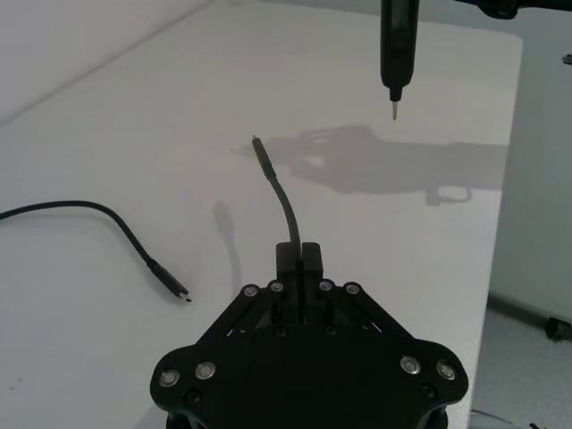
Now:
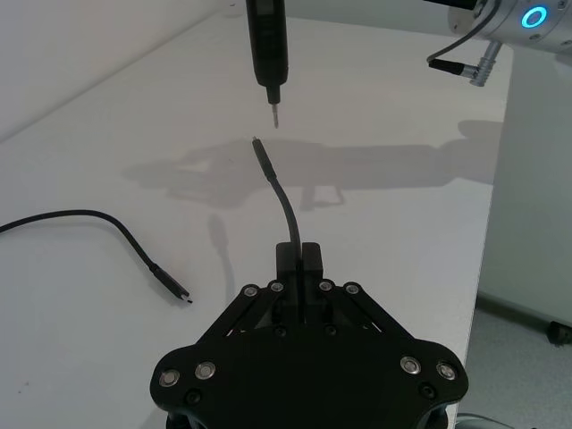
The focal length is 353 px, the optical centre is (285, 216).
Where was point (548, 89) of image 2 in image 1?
[558, 83]
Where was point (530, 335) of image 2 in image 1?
[529, 331]
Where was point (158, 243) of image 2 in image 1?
[157, 238]
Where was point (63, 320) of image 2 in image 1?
[57, 317]
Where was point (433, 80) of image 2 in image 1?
[441, 72]
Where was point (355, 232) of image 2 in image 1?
[361, 229]
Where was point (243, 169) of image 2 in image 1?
[245, 161]
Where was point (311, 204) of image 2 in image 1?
[315, 199]
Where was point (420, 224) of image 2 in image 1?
[428, 222]
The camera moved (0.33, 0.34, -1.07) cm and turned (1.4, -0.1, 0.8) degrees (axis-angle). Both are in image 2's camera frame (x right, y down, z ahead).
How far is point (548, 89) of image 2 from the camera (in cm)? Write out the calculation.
Same point in image 1: (558, 83)
Lens distortion: small
With the camera's turn undone = (558, 83) rotated by (-1.4, 0.1, -0.8) degrees = (555, 89)
Disparity in x = 555 − 548 = 7 px, too small to triangulate
Depth ≈ 66.4 cm
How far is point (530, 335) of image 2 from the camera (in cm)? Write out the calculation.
Same point in image 1: (529, 331)
Lens distortion: small
With the camera's turn undone = (529, 331) rotated by (-1.4, 0.1, -0.8) degrees = (534, 337)
Disparity in x = 534 − 530 = 4 px, too small to triangulate
Depth ≈ 110.2 cm
